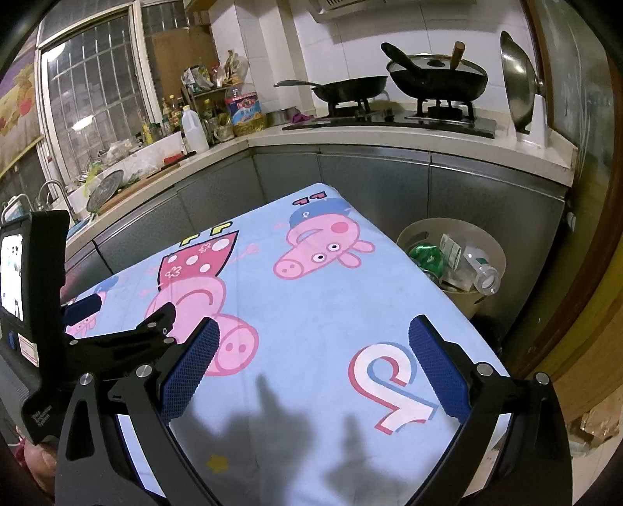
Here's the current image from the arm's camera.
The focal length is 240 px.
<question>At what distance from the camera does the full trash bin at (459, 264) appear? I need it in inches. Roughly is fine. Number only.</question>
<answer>14</answer>
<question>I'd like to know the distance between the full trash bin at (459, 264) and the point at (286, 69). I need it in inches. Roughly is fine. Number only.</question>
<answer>54</answer>
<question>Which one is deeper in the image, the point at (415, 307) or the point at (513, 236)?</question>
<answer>point at (513, 236)</answer>
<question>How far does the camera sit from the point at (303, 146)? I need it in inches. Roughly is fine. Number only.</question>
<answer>31</answer>
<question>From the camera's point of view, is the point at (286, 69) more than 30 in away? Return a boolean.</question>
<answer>true</answer>
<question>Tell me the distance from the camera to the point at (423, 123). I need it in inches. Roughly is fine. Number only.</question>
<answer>22</answer>
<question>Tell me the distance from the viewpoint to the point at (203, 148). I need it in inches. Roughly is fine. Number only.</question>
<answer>39</answer>
